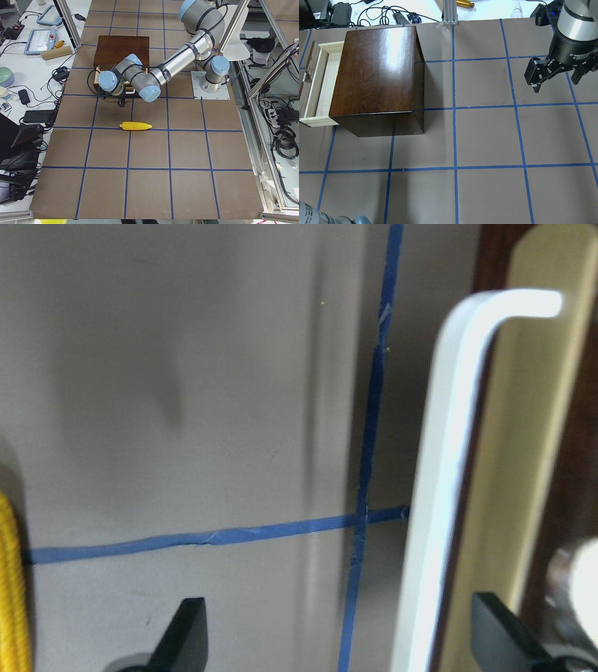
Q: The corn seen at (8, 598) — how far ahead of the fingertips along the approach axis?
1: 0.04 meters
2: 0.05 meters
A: 1
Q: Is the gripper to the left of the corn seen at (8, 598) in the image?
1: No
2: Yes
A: 1
